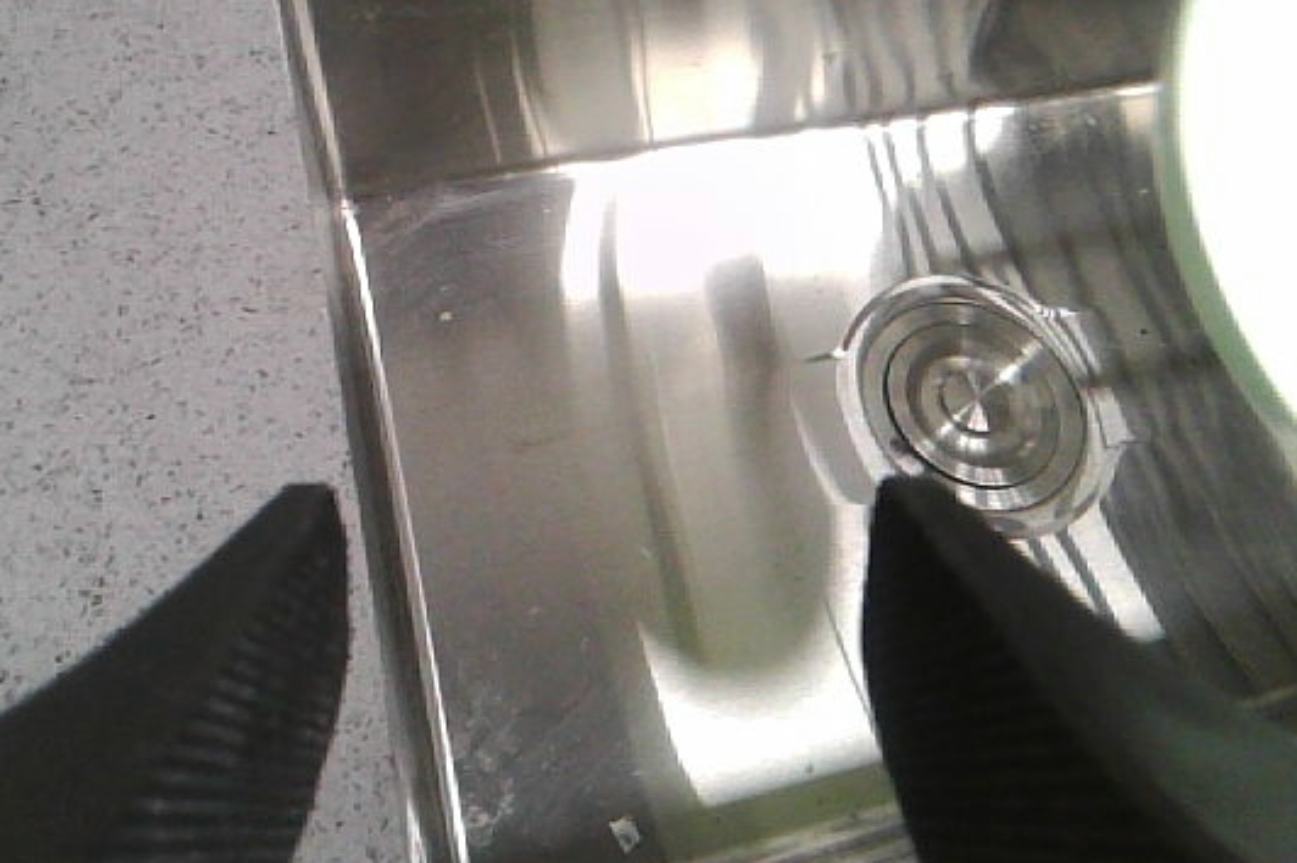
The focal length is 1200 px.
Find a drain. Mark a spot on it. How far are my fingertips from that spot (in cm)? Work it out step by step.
Where the fingertips would meet: at (608, 554), depth ≈ 12.0 cm
Drain: at (966, 381), depth ≈ 59.1 cm
Forward = object depth − fingertip depth = 59.1 − 12.0 = 47.1 cm
Right of the fingertips ≈ 17.7 cm
Down from the fingertips ≈ 3.2 cm
Distance = √(forward² + right² + down²) = √(47.1² + 17.7² + 3.2²) = 50.4 cm
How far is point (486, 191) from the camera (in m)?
0.597
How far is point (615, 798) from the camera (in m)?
0.471
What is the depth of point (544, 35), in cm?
52.3
